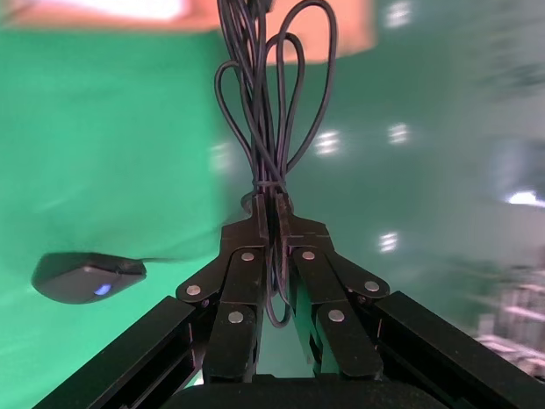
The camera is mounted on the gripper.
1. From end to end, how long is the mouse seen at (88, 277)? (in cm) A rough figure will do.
11
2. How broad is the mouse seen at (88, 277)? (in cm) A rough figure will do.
5
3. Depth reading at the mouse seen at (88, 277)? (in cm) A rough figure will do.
36
